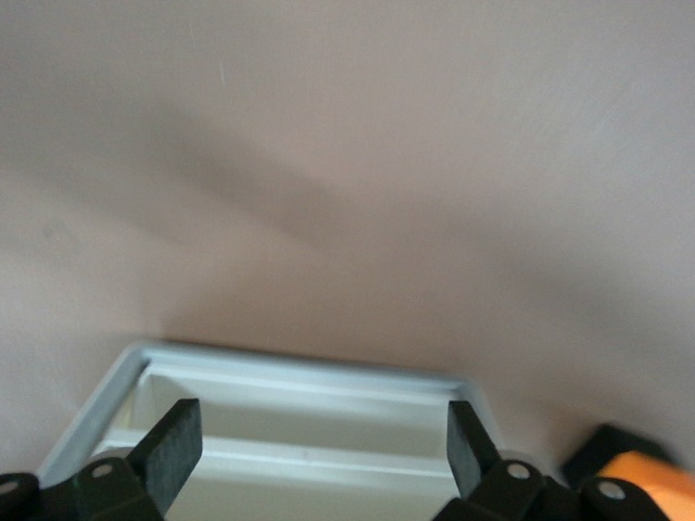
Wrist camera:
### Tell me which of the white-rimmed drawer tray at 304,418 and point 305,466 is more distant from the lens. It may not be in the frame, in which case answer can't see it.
white-rimmed drawer tray at 304,418

